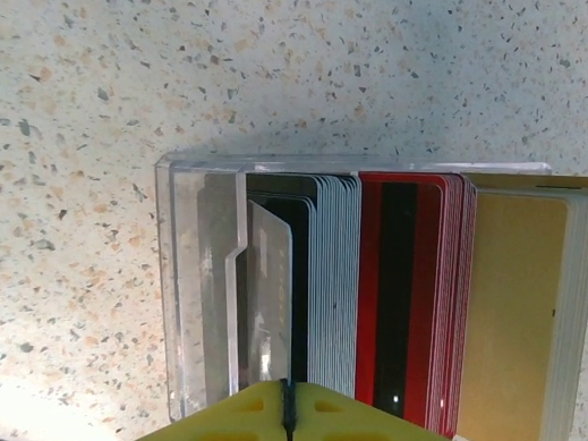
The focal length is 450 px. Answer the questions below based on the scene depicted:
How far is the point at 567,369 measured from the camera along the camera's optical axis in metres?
0.133

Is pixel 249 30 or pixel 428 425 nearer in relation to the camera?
pixel 428 425

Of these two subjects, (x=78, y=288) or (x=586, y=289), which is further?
(x=78, y=288)

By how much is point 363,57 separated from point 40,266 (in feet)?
0.477

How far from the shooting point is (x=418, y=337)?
5.33 inches

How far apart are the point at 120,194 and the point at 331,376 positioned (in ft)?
0.308

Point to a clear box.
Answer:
[186, 281]

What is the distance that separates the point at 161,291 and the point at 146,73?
0.256 ft

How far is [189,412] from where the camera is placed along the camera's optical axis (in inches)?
6.90

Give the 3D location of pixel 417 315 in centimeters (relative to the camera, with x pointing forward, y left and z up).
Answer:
(13.4, -3.7, -2.9)

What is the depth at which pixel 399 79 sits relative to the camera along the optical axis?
7.56 inches

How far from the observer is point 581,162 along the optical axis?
244mm

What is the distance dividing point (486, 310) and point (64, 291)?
14.1 cm

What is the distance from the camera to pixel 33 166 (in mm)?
143

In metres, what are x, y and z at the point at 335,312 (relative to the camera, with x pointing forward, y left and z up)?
(0.127, -0.012, -0.026)

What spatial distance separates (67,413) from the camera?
156mm

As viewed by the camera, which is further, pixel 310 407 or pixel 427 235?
pixel 427 235

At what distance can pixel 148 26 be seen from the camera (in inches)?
5.94
